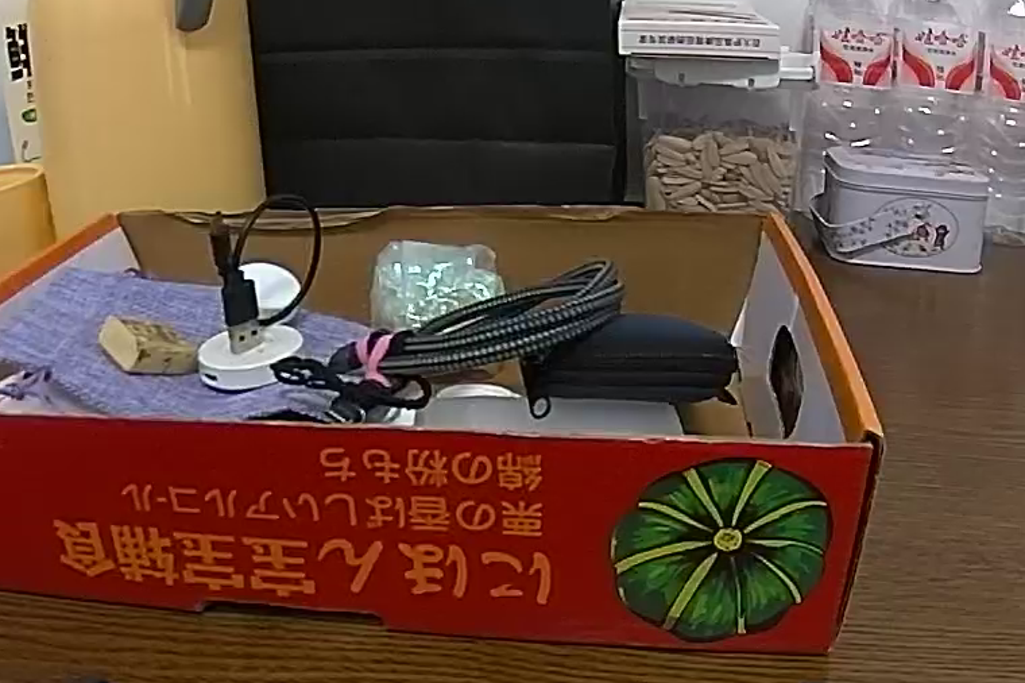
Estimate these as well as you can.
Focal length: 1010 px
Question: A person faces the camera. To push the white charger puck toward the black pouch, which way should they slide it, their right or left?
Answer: left

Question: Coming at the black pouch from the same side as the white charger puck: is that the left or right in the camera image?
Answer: left

